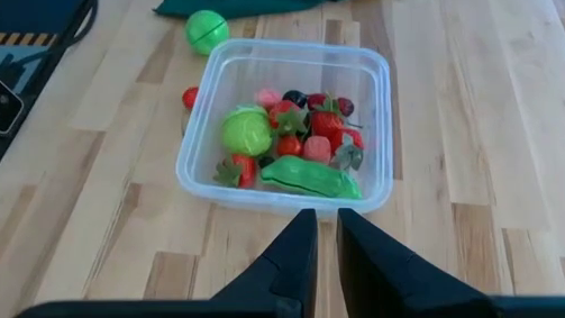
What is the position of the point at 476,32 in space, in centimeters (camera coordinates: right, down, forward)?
(24.8, -16.2, 45.7)

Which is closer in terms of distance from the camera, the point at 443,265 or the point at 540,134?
the point at 443,265

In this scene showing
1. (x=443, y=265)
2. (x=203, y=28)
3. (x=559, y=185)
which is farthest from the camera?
(x=203, y=28)

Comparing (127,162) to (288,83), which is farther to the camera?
(288,83)

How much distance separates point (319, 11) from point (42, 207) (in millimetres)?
387

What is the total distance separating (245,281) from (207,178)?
0.935 feet

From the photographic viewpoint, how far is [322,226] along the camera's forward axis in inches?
12.94

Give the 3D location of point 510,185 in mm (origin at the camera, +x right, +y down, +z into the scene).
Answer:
(221, 26, 345)

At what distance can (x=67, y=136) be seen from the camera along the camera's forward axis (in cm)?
38.6

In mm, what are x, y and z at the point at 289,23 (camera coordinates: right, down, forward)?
(9, -174, 470)

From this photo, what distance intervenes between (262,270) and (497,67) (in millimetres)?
459

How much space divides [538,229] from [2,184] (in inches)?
19.96

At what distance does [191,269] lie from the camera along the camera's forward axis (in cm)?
31.3

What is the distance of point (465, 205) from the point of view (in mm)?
335

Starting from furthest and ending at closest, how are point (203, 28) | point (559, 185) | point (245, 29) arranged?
point (245, 29) > point (203, 28) > point (559, 185)

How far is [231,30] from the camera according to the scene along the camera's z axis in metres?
0.464

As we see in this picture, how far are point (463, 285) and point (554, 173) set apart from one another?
375 mm

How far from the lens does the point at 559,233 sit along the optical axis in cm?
31.9

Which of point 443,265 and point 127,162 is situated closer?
point 443,265

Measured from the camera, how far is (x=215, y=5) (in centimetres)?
47.7

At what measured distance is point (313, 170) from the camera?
0.329m

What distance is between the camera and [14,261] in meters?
0.321

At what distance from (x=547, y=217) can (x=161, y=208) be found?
0.359 m
